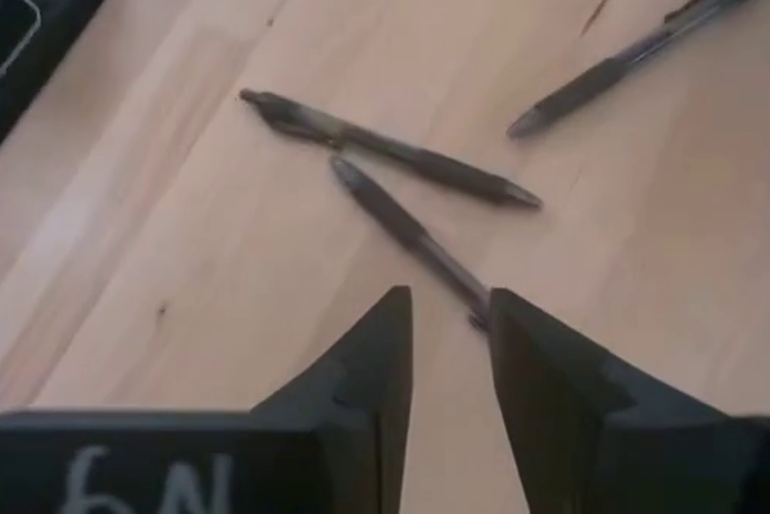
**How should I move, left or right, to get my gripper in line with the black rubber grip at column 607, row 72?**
right

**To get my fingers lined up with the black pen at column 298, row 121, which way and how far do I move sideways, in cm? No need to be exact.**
left: 5cm

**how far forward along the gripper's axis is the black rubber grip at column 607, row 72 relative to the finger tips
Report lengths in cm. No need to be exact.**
13cm

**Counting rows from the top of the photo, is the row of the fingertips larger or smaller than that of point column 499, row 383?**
smaller

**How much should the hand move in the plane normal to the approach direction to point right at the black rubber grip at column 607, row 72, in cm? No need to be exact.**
right: 8cm; up: 5cm

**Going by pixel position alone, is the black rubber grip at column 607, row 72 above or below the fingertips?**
above

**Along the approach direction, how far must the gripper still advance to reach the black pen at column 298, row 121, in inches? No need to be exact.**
5in

